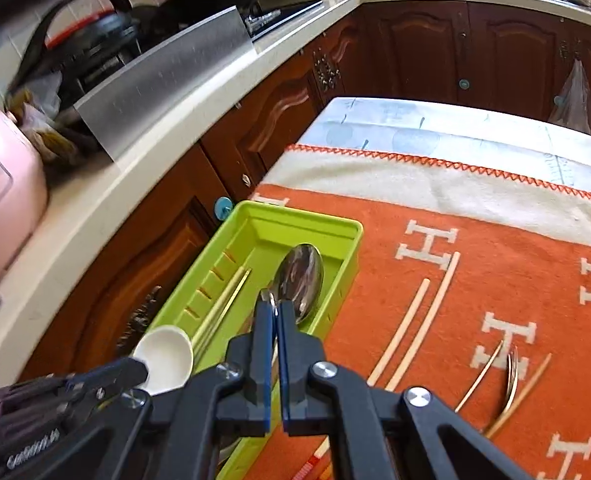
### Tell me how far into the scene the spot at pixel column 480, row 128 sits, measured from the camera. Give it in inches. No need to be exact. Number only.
12

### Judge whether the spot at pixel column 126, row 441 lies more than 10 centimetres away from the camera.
Nope.

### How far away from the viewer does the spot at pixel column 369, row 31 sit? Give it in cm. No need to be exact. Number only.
83

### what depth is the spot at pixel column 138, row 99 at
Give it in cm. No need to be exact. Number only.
32

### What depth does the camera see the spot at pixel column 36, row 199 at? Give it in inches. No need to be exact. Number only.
11

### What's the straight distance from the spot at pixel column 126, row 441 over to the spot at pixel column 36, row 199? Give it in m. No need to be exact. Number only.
0.39

